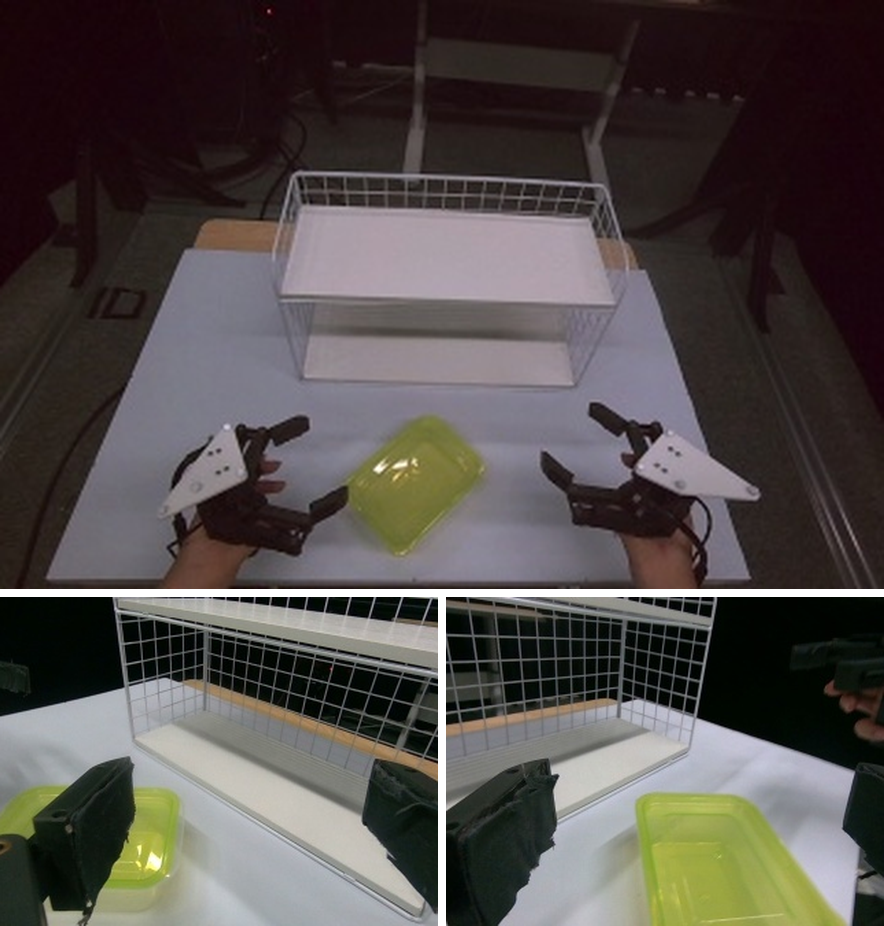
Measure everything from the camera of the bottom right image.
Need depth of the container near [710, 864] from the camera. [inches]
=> 10.5 in
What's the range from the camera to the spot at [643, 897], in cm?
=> 22.8 cm
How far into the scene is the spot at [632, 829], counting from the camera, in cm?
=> 29.8 cm
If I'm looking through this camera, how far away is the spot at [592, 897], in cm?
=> 22.1 cm
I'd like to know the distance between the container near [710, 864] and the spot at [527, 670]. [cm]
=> 47.6 cm
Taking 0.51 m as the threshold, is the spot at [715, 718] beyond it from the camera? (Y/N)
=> Y
